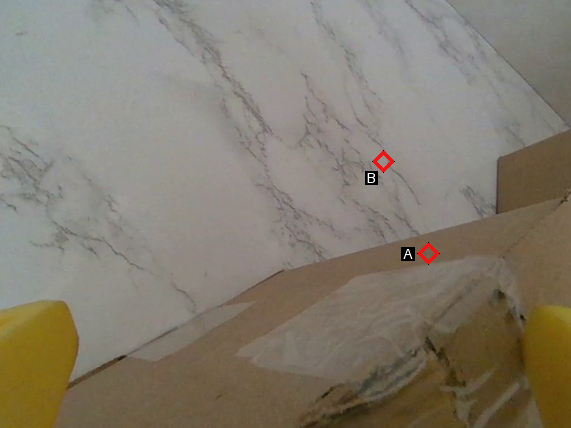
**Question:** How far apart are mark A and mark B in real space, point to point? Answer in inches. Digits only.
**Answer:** 7.2

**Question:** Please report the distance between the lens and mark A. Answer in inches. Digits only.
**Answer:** 5.2

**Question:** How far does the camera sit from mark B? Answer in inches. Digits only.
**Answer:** 12.1

